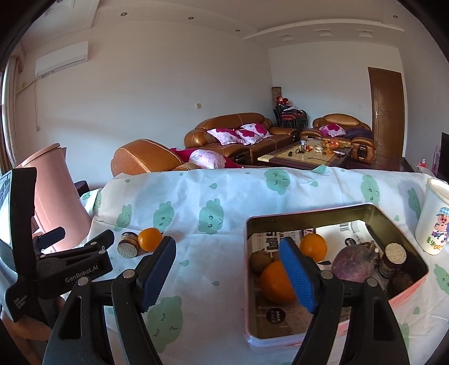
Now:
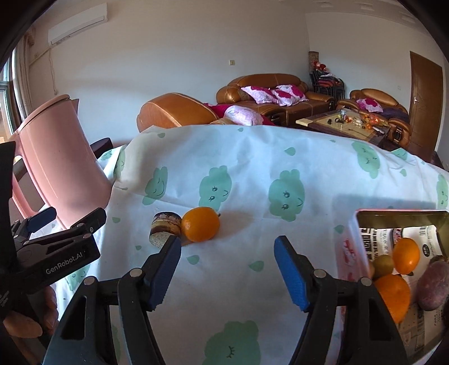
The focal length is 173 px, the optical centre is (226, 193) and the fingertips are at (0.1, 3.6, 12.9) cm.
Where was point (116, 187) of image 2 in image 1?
[95, 220]
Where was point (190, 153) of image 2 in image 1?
[147, 193]
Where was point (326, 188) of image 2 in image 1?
[241, 209]
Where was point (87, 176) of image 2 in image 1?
[74, 210]
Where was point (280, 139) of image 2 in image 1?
[206, 178]
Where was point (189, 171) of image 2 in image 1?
[145, 207]
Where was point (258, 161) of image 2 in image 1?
[191, 195]
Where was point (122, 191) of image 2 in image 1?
[99, 222]
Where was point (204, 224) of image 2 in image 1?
[151, 238]
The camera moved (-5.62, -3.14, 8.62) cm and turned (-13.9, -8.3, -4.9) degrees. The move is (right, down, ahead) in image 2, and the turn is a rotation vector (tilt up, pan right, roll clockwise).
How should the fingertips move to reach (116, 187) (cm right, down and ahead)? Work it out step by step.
Match in image 1: (95, 220)
Lens distortion: too large to triangulate
Estimated depth ≈ 26.2 cm
Right of the camera ≈ -19.5 cm
Down from the camera ≈ -1.1 cm
From the fingertips = (right, down, depth) - fingertips = (-19.5, -1.1, 26.2) - (0.1, 3.6, 12.9) = (-19.6, -4.7, 13.3) cm
Between the fingers? no
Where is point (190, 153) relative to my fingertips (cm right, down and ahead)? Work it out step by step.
Match in image 1: (147, 193)
Lens distortion: too large to triangulate
Estimated depth ≈ 24.7 cm
Right of the camera ≈ -5.3 cm
Down from the camera ≈ -5.9 cm
From the fingertips = (right, down, depth) - fingertips = (-5.3, -5.9, 24.7) - (0.1, 3.6, 12.9) = (-5.4, -9.5, 11.8) cm
Between the fingers? no
